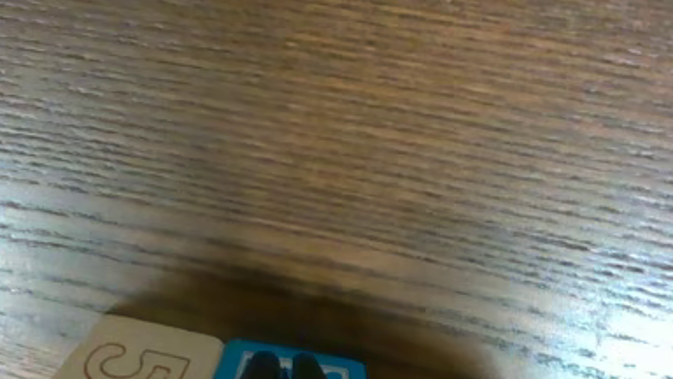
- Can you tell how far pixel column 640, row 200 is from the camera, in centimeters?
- 10.7 centimeters.
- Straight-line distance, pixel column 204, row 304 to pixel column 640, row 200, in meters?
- 0.087 meters.
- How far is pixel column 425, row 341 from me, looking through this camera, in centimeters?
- 12.0 centimeters.
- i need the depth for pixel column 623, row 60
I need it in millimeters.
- 98 millimeters.
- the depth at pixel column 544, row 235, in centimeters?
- 11.0 centimeters.
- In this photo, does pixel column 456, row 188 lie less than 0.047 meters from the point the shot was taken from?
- No.
